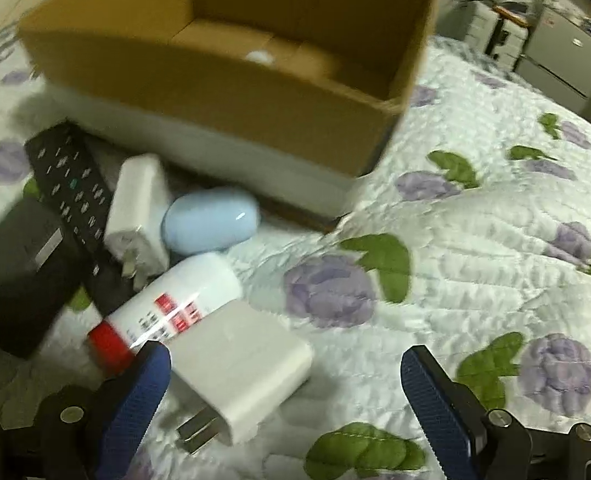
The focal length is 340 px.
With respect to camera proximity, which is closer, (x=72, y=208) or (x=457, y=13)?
(x=72, y=208)

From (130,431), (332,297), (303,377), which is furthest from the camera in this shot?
(332,297)

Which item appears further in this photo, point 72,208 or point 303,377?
point 72,208

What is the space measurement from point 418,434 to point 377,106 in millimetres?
129

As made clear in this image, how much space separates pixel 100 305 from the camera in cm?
15.2

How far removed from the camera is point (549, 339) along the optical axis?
126mm

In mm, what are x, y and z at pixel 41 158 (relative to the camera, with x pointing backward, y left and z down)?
(-170, 163, -55)

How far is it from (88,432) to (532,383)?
162mm

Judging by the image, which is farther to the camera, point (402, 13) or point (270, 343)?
point (402, 13)

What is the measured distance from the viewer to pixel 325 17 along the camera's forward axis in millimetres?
247

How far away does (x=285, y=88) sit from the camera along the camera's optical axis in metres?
0.111

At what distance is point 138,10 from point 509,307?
0.334m

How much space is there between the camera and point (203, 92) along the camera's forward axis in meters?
0.125

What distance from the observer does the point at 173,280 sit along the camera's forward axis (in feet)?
0.498

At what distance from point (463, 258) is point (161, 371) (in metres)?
0.154

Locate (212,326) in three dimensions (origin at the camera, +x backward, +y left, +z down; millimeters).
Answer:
(-139, 36, 37)

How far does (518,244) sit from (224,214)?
16.6 cm

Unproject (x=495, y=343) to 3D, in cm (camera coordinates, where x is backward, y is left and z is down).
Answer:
(-14.0, -9.8, 5.0)

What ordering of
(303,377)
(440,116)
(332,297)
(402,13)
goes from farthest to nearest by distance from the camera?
(440,116)
(402,13)
(332,297)
(303,377)

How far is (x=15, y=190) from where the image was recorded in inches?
6.21

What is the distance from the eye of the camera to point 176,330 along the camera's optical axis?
0.452ft

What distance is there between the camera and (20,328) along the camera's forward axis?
0.099 metres

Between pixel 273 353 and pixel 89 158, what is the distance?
169 millimetres
